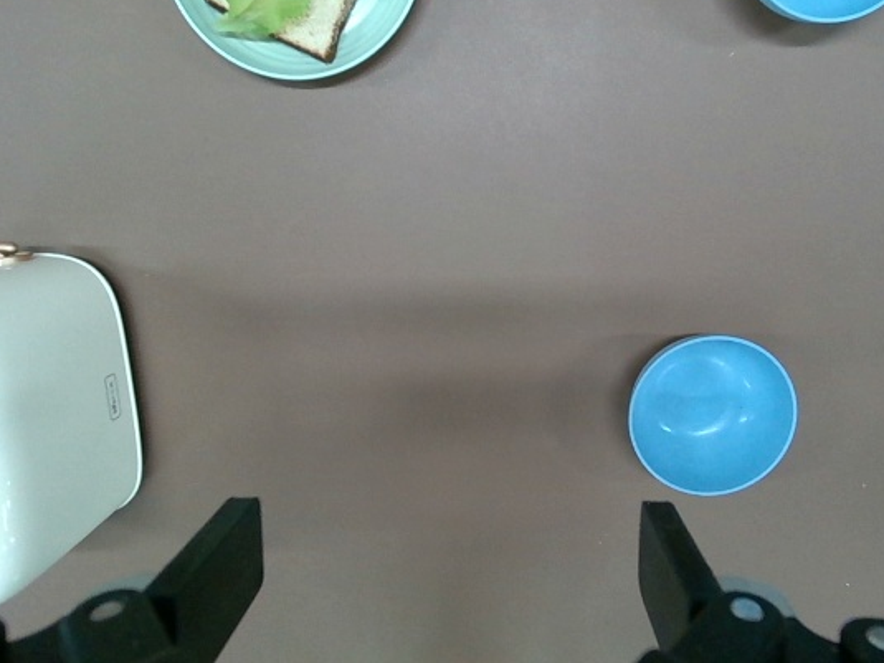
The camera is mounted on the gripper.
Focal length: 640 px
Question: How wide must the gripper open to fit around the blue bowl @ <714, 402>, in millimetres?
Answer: 132 millimetres

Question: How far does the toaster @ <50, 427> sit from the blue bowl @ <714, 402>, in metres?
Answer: 0.512 metres

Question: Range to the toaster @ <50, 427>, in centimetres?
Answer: 44.3 centimetres

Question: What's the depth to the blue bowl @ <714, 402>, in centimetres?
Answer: 55.1 centimetres

